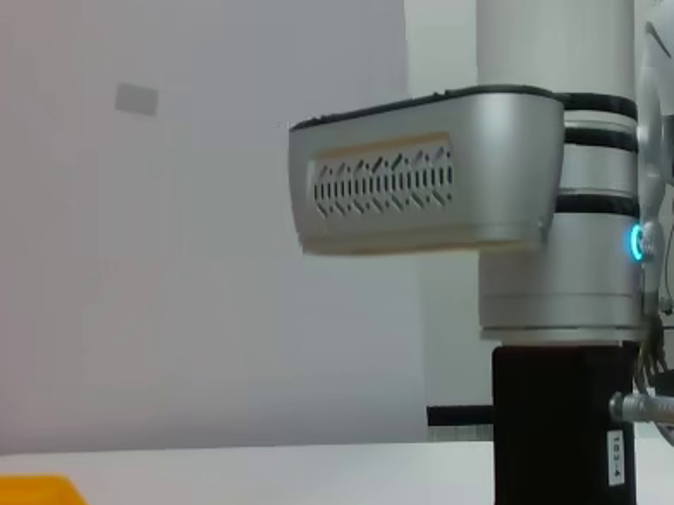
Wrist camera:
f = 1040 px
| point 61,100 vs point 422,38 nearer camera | point 61,100 |
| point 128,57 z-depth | 78cm |
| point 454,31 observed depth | 258cm |
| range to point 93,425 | 84cm |
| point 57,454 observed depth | 82cm |
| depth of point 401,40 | 76cm |
